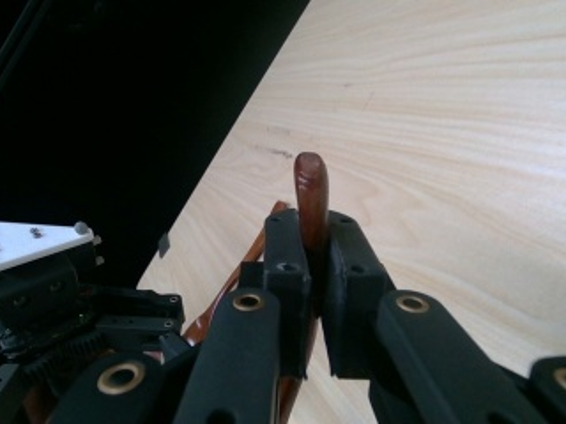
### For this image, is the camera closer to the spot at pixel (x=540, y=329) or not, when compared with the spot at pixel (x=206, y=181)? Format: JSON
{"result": true}

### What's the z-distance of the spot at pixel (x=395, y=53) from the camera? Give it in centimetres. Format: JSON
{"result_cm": 31.8}

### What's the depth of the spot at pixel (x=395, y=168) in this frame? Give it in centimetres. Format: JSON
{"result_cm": 25.6}

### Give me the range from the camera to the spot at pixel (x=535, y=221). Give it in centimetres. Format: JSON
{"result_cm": 17.3}

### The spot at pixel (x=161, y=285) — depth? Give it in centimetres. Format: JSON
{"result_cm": 47.5}

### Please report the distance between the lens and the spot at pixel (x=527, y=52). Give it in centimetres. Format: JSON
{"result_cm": 21.8}

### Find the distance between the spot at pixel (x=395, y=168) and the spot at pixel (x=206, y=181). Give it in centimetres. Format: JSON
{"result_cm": 32.6}

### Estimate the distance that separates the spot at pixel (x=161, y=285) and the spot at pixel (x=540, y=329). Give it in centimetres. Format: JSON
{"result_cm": 41.2}

